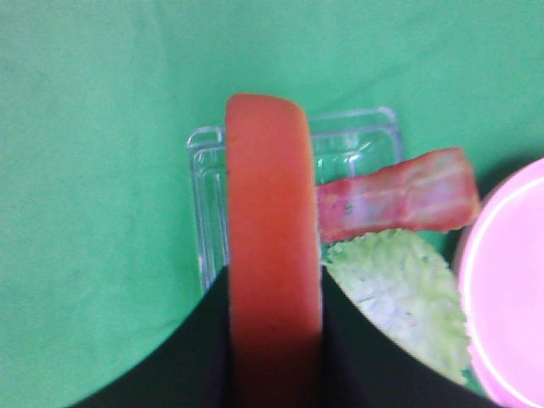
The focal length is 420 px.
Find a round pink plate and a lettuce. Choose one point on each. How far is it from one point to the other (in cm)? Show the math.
Round pink plate: at (499, 257), depth ≈ 31.1 cm
Lettuce: at (392, 274), depth ≈ 27.5 cm
Offset in the image plane ≈ 8.9 cm
Depth offset = 31.1 - 27.5 = 3.6 cm
Total distance = √(offset in the image plane² + depth offset²) = √(8.9² + 3.6²) = 9.6 cm
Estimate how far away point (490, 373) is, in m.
0.305
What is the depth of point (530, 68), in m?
0.339
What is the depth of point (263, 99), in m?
0.091
